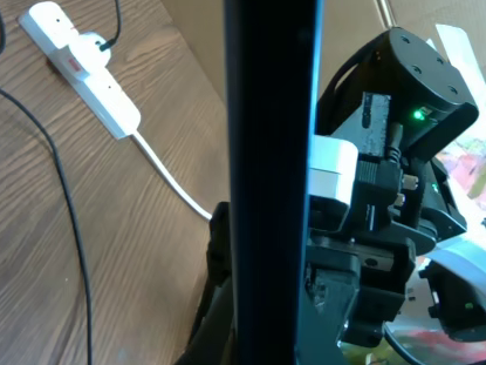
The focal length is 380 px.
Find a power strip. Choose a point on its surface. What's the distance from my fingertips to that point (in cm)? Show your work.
Where the fingertips would meet: at (265, 296), depth ≈ 9.5 cm
Power strip: at (69, 47), depth ≈ 48.3 cm
Forward = object depth − fingertip depth = 48.3 − 9.5 = 38.8 cm
Right of the fingertips ≈ -25.5 cm
Down from the fingertips ≈ -17.9 cm
Straight-line distance = √(forward² + right² + down²) = √(38.8² + (-25.5)² + (-17.9)²) = 49.8 cm
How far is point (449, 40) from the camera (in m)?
0.84
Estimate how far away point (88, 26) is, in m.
0.59
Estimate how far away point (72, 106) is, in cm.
51.4
